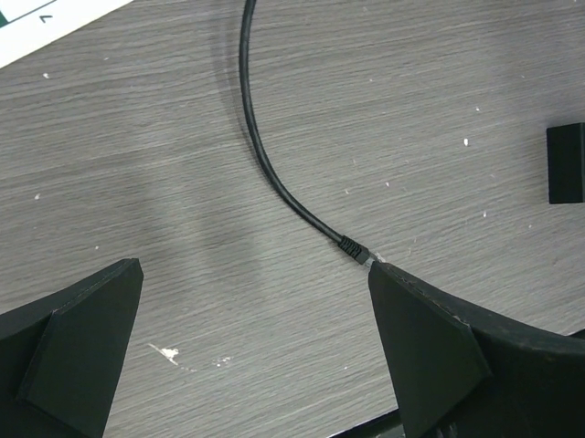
distant one of the spot at pixel [501, 302], the spot at pixel [158, 30] ... the spot at pixel [501, 302]
est. distance the spot at pixel [501, 302] to the spot at pixel [72, 119] ... 36 centimeters
camera depth of the spot at pixel [576, 170] ... 34 centimeters
the spot at pixel [17, 55] range from camera ... 22 centimeters
the spot at pixel [72, 119] distance from viewpoint ... 23 centimeters
the spot at pixel [116, 100] distance from viewpoint ... 24 centimeters
the spot at pixel [269, 147] depth value ... 27 centimeters
Euclidean the spot at pixel [116, 100]–the spot at pixel [17, 55] ... 6 centimeters
